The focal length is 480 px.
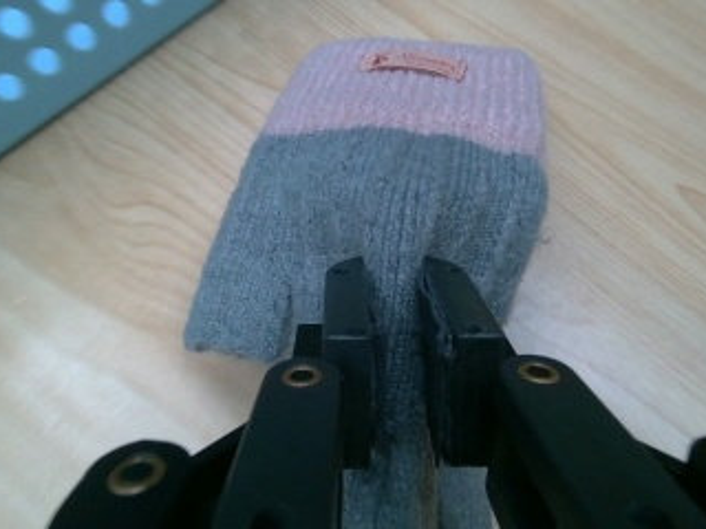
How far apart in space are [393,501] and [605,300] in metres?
0.099

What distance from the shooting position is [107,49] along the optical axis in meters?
0.178

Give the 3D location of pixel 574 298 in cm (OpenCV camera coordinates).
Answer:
(7.1, 1.1, 15.3)

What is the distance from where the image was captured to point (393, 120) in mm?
146

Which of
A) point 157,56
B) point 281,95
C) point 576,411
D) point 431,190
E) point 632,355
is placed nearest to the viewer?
point 576,411

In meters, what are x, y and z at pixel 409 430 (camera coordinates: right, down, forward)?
(0.011, 0.033, 0.095)

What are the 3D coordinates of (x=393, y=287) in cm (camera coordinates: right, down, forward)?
(0.9, 0.5, 10.3)

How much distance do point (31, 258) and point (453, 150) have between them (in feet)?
0.469

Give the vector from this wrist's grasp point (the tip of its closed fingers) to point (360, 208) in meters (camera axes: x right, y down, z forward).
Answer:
(-0.007, -0.020, 0.004)

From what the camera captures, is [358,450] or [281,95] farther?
[281,95]

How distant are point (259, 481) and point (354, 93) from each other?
137 mm

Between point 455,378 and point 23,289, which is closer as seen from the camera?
point 455,378

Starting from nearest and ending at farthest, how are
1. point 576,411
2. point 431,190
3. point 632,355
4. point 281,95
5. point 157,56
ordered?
point 576,411
point 431,190
point 632,355
point 281,95
point 157,56

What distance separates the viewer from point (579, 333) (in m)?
0.148

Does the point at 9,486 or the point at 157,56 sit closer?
the point at 9,486

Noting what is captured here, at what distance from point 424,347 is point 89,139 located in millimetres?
157

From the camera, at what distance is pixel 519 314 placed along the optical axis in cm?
15.1

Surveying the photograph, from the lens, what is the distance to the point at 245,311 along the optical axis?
0.394 feet

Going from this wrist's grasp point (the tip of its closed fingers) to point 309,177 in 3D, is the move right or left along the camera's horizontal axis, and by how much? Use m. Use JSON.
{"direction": "left", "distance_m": 0.020}

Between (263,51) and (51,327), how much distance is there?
130 millimetres

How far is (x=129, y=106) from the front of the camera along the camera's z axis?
18.5cm

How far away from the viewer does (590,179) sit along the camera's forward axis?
0.169 m

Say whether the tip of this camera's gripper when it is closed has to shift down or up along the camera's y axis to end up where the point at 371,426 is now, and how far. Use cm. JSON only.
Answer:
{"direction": "down", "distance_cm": 1.9}

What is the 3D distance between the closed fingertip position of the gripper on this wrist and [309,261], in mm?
24

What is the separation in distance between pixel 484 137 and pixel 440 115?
17mm

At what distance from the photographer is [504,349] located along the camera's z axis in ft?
0.244

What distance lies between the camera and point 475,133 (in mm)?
142
